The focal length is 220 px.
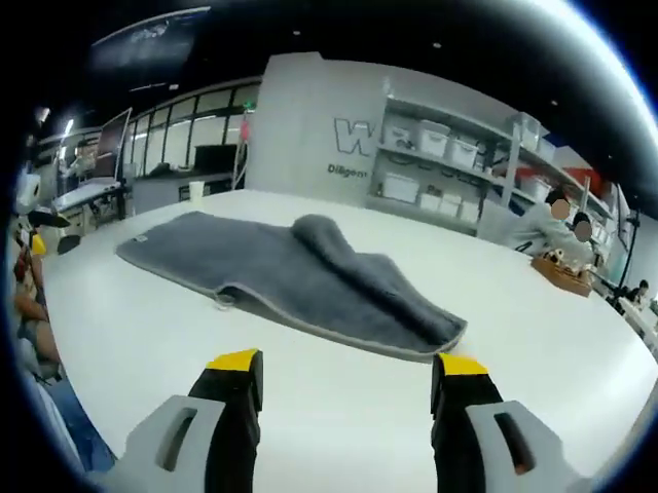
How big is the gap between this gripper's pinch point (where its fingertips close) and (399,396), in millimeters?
108

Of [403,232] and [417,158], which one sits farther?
[417,158]

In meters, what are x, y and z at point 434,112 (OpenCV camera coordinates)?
(0.981, -1.505, 1.770)

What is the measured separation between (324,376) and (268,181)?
2.91m

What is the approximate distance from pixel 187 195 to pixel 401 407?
8.321 ft

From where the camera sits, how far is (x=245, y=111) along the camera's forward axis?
8.833 feet

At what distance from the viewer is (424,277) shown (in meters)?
0.45

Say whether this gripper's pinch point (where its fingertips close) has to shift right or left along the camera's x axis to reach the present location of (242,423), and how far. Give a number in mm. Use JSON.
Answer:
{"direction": "left", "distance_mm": 47}

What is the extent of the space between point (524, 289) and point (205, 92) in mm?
5096

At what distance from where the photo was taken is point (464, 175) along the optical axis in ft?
7.76

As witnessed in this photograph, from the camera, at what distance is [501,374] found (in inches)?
7.80

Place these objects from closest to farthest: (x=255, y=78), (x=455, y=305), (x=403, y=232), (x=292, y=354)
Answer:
(x=292, y=354) → (x=455, y=305) → (x=403, y=232) → (x=255, y=78)

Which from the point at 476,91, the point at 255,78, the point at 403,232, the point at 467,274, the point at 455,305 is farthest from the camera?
the point at 255,78

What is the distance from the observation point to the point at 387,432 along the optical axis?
138 mm

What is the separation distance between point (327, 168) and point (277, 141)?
785 millimetres

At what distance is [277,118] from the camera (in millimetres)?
2365

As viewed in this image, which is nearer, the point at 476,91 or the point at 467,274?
the point at 467,274

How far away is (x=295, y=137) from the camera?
8.130ft

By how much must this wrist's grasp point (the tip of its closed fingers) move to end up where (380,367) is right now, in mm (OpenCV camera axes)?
(32, 67, 85)

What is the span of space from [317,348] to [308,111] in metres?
2.94

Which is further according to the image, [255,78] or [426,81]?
[255,78]

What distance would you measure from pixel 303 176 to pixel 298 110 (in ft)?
3.02

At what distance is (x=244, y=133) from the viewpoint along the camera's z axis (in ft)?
7.41

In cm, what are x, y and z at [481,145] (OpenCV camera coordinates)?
(185.7, -145.7, 215.9)

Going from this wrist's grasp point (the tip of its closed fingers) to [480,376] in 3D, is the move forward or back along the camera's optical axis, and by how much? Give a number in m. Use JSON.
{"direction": "back", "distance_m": 0.057}

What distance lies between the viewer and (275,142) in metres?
2.50

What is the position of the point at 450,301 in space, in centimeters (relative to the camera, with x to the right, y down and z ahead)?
(20.7, 8.7, 36.8)
